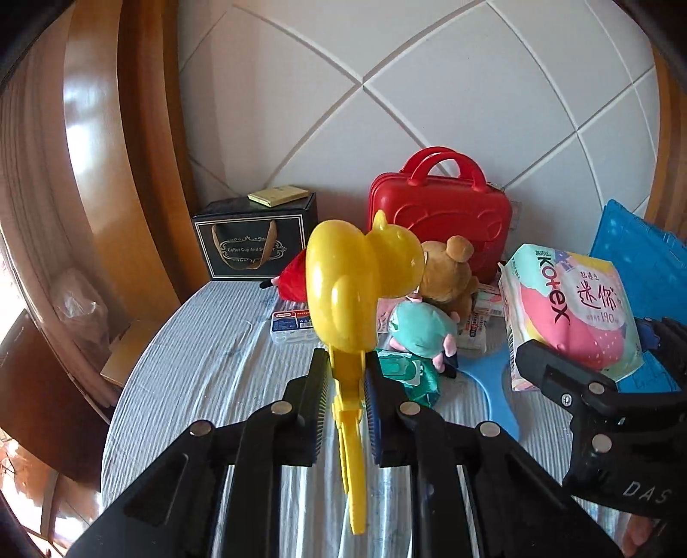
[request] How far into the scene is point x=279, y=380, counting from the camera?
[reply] 39.9 cm
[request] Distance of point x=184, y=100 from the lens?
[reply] 44.6 cm
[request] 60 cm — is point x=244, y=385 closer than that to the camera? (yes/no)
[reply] Yes
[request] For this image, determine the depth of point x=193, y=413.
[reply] 34.3 cm
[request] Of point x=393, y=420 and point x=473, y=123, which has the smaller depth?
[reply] Point x=393, y=420
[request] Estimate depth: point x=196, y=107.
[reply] 46.3 cm
